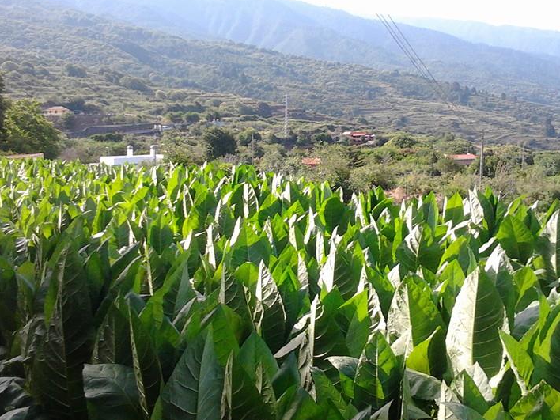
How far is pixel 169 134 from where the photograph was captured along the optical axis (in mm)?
45053

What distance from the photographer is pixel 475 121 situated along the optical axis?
7159 centimetres

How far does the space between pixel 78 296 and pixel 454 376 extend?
0.96 metres

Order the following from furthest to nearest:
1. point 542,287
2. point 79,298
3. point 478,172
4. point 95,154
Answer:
1. point 95,154
2. point 478,172
3. point 542,287
4. point 79,298

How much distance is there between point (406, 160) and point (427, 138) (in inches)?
755

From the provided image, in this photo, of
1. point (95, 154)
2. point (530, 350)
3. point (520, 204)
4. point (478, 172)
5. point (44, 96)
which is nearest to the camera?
point (530, 350)

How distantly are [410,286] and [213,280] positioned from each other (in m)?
0.67

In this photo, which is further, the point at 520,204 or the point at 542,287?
the point at 520,204

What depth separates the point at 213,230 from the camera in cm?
246

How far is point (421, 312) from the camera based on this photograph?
1375 mm

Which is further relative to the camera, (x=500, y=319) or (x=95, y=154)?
(x=95, y=154)

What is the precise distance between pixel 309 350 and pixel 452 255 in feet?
2.68

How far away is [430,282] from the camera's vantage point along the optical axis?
1730mm

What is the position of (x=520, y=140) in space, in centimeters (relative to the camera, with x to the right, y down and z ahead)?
(2560, -739, 5968)

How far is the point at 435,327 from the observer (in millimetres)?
1396

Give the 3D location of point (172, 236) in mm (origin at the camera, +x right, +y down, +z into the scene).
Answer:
(-480, 116, 2605)

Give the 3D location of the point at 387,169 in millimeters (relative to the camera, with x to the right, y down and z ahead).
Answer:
(5770, -2157, 30325)

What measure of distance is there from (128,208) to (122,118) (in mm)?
57881

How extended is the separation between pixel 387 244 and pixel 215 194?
173cm

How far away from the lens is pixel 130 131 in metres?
53.8

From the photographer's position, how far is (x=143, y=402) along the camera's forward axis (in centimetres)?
112

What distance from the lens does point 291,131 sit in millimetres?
54186

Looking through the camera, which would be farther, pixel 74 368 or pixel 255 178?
pixel 255 178
